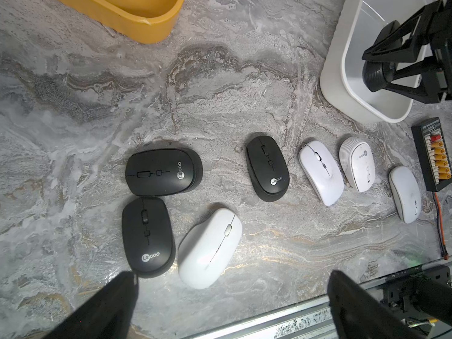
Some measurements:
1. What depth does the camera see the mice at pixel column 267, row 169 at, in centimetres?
approximately 30.4cm
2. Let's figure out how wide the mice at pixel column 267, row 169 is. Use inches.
approximately 2.3in
